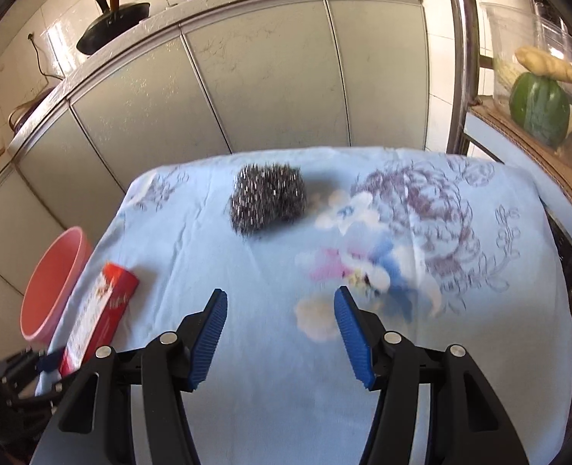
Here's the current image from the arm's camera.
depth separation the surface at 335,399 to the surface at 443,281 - 2.7cm
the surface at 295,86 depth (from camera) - 59.1cm
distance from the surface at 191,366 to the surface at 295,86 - 70.9cm
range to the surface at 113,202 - 67.3cm
